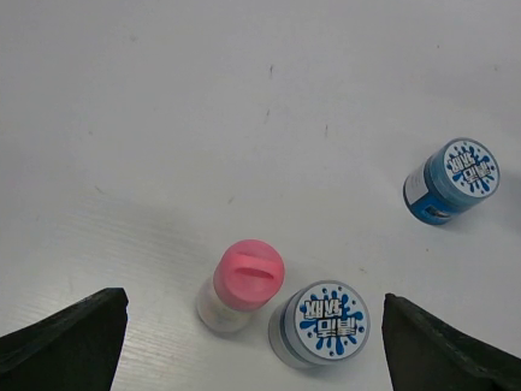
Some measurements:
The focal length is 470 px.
Give the along-axis distance from the fingertip plane to the bottle seen at (241, 282). Report lengths in m. Round it.
=> 0.09 m or so.
Relative to my gripper, is the bottle seen at (241, 282) on the left or the right?
=> Left.
